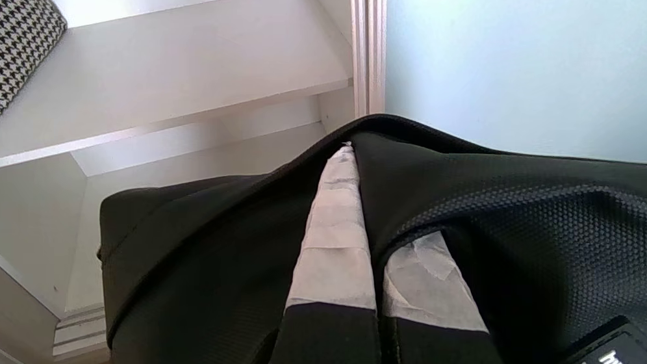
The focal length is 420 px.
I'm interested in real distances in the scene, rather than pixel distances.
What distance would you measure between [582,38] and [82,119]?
2.941 feet

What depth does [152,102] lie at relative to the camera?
0.779m

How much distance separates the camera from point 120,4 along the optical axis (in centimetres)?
96.4

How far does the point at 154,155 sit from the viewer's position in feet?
4.196

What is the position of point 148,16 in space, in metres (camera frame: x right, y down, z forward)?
(-0.414, -0.391, 0.987)

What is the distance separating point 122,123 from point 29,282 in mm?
457

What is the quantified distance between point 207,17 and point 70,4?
12.04 inches

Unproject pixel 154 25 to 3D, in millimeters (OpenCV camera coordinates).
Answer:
(-390, -361, 966)

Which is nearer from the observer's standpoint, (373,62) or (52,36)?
(373,62)

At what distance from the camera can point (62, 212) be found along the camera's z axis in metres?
1.102

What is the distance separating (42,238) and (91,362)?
12.41 inches

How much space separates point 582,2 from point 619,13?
0.283 ft

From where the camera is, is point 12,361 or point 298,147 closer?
point 12,361

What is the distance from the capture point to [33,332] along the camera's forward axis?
0.880 meters

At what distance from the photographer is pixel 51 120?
76.9cm

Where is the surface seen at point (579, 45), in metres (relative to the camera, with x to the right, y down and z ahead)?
(0.444, -0.236, 0.716)

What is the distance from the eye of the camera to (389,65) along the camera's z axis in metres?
0.661

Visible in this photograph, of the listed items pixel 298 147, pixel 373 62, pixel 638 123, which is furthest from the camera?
pixel 298 147

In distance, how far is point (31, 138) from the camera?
735mm

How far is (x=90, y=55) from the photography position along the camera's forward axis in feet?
3.001

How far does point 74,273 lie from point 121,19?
0.643 metres

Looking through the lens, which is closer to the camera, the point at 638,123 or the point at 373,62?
the point at 373,62

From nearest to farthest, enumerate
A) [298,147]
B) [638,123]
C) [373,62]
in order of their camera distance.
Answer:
[373,62] < [638,123] < [298,147]
